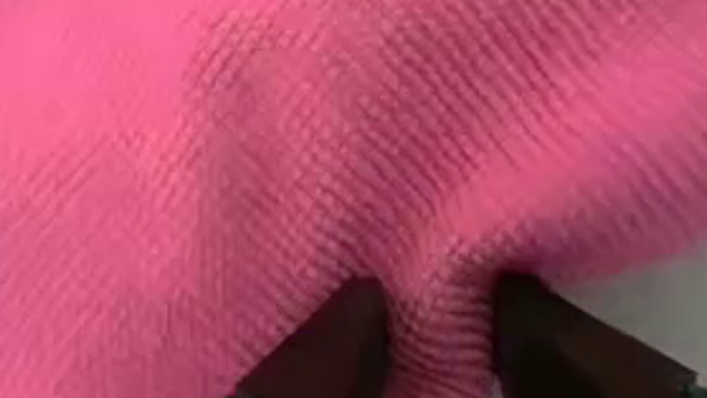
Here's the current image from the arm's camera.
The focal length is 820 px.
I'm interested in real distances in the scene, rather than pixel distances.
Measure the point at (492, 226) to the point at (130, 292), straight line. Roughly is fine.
2 in
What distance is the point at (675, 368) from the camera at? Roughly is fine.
3 in
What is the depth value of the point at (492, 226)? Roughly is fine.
4 in
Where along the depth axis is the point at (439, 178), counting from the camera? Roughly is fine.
4 in
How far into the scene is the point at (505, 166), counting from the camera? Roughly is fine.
4 in
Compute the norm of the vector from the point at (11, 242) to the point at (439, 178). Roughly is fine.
2 in
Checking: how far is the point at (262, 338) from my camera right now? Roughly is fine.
4 in
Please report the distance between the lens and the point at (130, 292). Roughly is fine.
4 in
